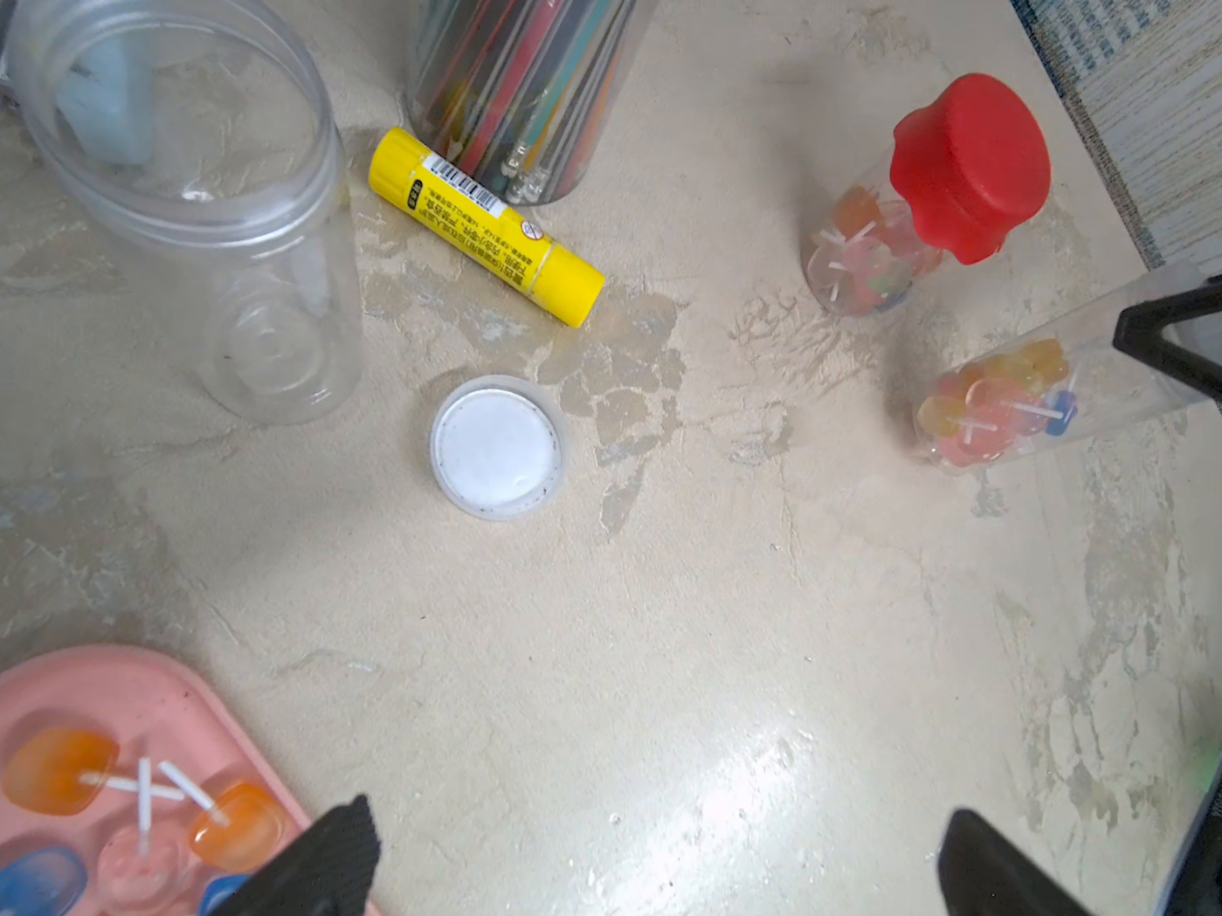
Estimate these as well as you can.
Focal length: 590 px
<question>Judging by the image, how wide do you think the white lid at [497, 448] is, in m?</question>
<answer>about 0.053 m</answer>
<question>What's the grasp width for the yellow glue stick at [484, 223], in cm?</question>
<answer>about 2.5 cm</answer>
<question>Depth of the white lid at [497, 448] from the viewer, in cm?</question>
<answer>about 24.0 cm</answer>
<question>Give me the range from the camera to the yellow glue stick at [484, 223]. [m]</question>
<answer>about 0.231 m</answer>
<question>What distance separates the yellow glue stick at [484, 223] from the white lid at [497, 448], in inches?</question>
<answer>about 3.2 in</answer>
